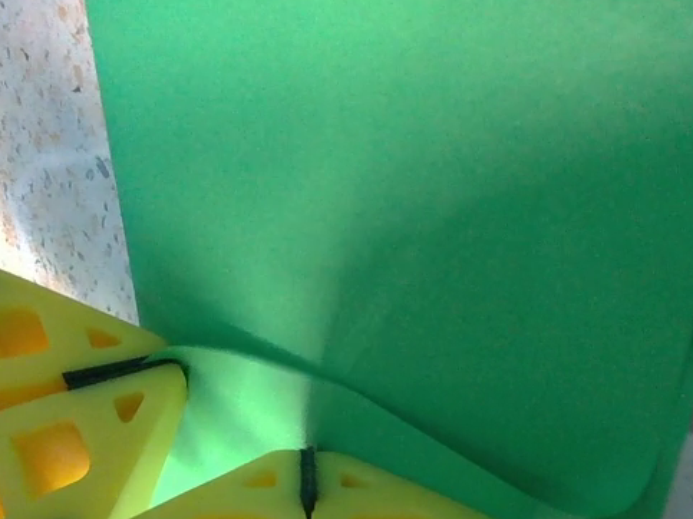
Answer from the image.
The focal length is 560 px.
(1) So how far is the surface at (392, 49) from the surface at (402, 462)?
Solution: 5.5 centimeters
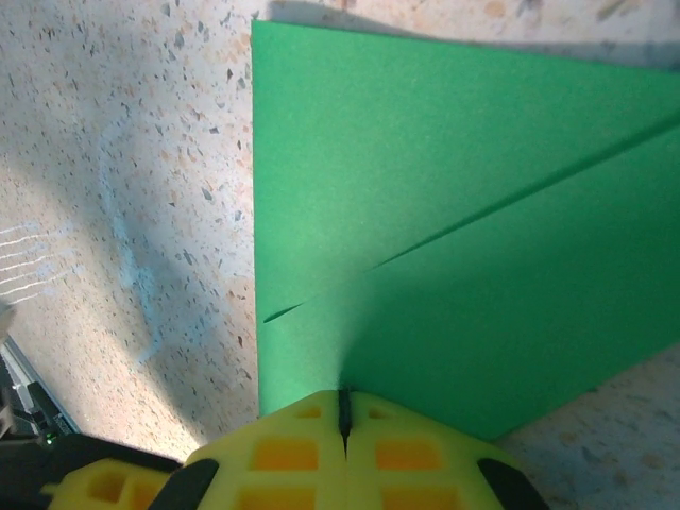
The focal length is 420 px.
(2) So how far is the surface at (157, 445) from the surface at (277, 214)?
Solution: 18.9 centimeters
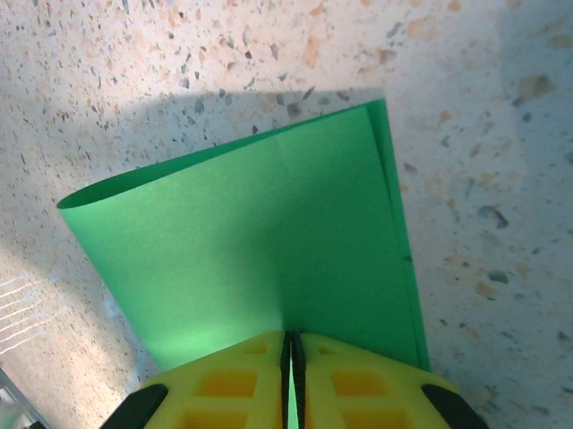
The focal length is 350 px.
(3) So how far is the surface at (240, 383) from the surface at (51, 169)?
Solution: 14.2 centimeters
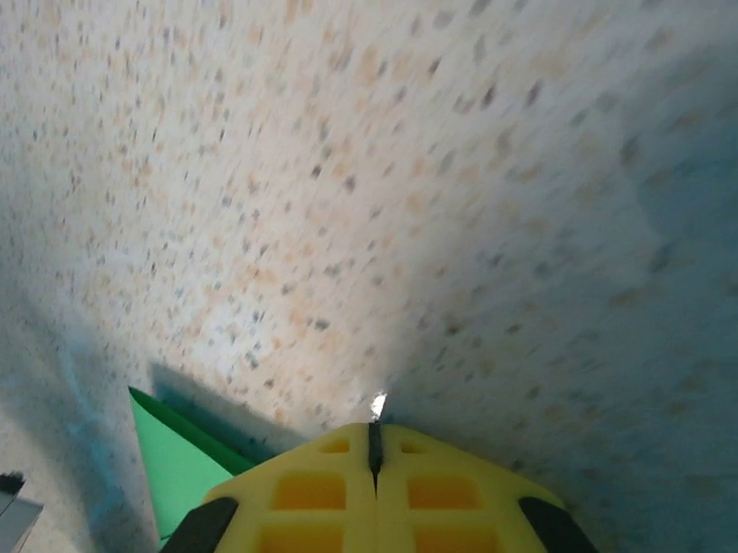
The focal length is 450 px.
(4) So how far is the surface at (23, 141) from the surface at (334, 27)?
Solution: 14.9 centimeters
